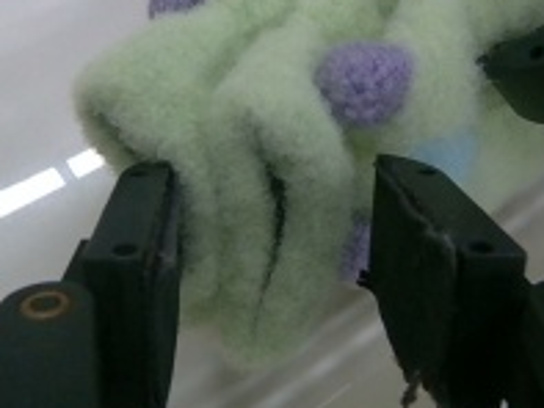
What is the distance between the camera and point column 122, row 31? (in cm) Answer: 16.5 centimeters.
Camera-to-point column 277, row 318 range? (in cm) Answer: 12.5 centimeters.
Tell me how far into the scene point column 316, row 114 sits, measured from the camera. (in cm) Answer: 10.8 centimeters.
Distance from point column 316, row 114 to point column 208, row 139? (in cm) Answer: 2.0 centimeters.
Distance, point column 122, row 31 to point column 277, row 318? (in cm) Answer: 9.3 centimeters.
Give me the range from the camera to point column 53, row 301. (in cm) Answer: 6.6 centimeters.
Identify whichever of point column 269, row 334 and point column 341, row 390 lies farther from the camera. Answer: Point column 341, row 390.
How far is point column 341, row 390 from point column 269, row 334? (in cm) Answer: 4.3 centimeters.
